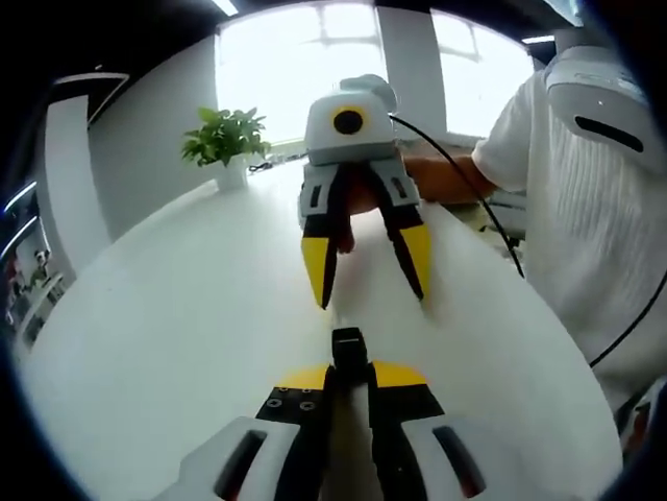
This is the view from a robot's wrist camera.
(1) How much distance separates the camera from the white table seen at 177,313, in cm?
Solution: Maybe 18.0 cm.
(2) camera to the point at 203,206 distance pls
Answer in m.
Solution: 0.586 m.
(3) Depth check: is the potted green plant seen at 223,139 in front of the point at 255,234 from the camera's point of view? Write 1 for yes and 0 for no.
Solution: 0
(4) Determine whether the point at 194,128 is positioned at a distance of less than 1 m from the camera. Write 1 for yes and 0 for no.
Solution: 0
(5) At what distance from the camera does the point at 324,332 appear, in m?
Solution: Roughly 0.155 m from the viewpoint.
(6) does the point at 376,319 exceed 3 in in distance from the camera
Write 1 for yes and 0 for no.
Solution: 1
